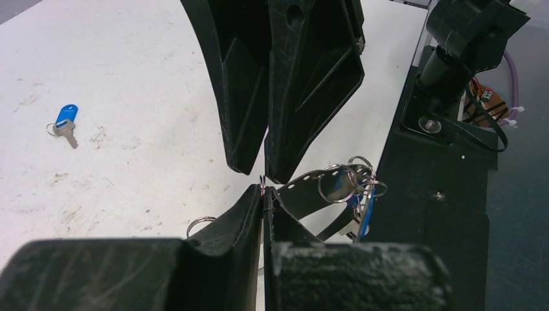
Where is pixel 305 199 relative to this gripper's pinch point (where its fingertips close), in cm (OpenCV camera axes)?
(2.5, 0.8, 2.1)

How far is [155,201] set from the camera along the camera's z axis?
0.325 m

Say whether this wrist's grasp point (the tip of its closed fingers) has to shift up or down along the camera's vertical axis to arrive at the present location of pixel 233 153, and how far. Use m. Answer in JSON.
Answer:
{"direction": "up", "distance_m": 0.020}

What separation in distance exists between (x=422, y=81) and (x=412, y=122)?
0.239 ft

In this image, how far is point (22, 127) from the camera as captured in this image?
38.2 cm

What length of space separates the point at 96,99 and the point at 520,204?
1.893ft

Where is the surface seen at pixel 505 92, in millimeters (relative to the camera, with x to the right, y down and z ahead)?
(361, -103, 428)

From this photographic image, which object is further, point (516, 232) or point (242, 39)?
point (516, 232)

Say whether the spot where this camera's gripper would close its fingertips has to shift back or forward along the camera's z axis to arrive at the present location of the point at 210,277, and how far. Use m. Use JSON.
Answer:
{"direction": "back", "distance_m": 0.101}

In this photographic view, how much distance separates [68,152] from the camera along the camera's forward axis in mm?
360

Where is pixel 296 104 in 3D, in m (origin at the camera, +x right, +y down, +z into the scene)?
(0.012, -0.028, 0.144)

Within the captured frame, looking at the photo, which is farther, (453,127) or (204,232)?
(453,127)

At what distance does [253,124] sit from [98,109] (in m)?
0.349

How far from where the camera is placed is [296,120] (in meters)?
0.145

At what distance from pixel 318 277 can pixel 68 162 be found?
16.42 inches

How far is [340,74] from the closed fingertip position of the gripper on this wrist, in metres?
0.079

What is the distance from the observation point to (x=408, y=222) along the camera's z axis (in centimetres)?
31.4

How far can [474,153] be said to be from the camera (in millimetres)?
363

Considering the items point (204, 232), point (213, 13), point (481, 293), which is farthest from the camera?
point (481, 293)

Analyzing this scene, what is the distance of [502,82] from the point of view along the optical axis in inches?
17.29

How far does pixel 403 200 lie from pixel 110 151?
1.220ft

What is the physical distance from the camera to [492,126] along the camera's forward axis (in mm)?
385

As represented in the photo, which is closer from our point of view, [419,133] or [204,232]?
[204,232]

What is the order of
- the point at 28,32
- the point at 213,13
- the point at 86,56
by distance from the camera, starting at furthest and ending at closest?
1. the point at 28,32
2. the point at 86,56
3. the point at 213,13

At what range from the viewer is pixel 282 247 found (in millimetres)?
33

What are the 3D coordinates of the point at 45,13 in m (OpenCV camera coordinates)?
(-0.431, -0.276, 0.525)

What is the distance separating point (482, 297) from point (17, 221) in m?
0.501
